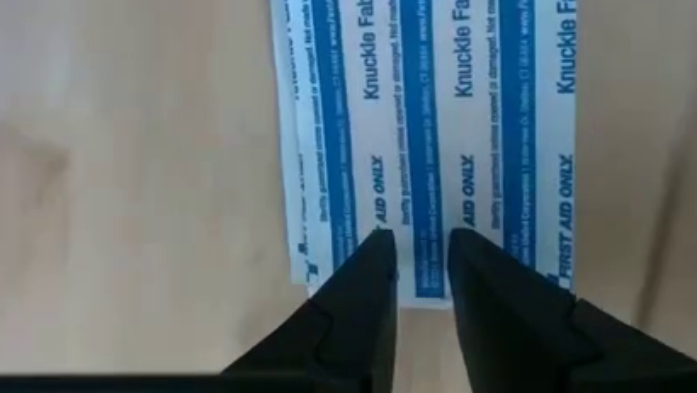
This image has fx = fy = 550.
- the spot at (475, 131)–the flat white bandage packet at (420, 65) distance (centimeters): 1.6
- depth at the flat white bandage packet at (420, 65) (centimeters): 9.9
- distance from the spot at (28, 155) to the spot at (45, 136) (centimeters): 0.7
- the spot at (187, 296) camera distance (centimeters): 12.8
